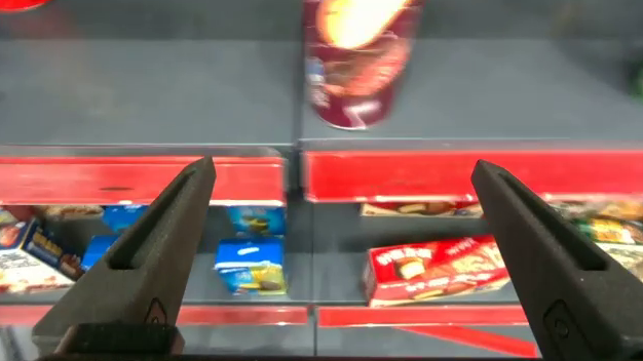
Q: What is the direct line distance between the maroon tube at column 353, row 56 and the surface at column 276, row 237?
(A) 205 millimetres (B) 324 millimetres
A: B
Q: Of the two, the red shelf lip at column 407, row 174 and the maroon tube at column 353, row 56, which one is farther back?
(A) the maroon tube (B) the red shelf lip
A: B
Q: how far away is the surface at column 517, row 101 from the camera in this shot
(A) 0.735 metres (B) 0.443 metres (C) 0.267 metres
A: C
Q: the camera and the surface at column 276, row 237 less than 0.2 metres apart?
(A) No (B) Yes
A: A
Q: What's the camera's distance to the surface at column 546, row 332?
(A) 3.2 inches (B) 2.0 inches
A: A
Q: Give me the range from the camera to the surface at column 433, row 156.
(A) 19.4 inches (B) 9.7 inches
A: B
